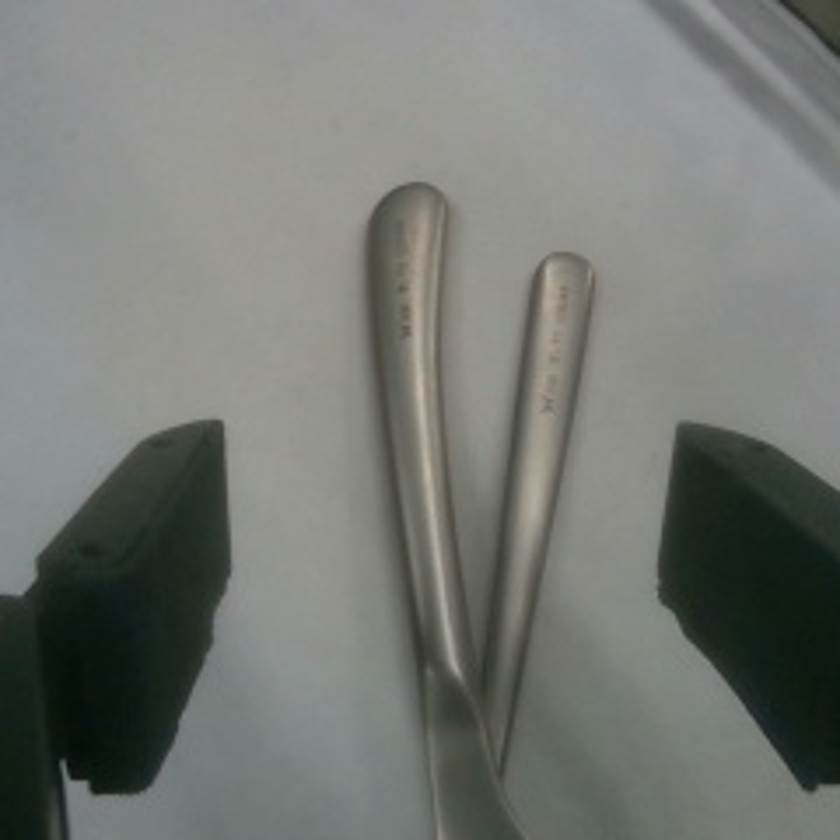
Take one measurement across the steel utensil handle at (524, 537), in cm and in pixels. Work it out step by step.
True size ≈ 10.0 cm
Endpoints: (493, 742), (568, 258)
Size in the image = √((568 - 493)² + (742 - 258)²) = 490 px
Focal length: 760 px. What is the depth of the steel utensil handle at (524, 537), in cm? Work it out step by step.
Depth = focal length × true size / size in the image = 760 × 10.0 / 490 = 15.5 cm
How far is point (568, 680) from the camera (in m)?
0.14
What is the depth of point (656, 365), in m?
0.16
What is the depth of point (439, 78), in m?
0.19
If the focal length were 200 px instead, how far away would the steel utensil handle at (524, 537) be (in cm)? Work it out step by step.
Depth = focal length × true size / size in the image = 200 × 10.0 / 490 = 4.1 cm
